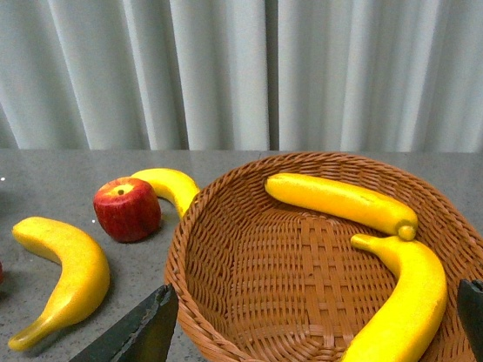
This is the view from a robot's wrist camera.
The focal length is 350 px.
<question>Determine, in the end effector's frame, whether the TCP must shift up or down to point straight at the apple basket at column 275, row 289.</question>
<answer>Move the gripper down.</answer>
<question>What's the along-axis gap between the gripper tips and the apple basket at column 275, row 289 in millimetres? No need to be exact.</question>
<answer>Around 160 millimeters forward.</answer>
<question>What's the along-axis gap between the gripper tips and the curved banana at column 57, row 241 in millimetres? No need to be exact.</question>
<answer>Around 197 millimeters forward.</answer>
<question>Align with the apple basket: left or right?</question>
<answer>Hmm, left.</answer>
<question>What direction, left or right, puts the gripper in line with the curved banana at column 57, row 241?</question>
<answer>Left, judging by the image.</answer>
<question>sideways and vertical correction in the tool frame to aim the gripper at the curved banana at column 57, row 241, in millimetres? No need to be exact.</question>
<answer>Shift 223 millimeters left and 121 millimeters down.</answer>
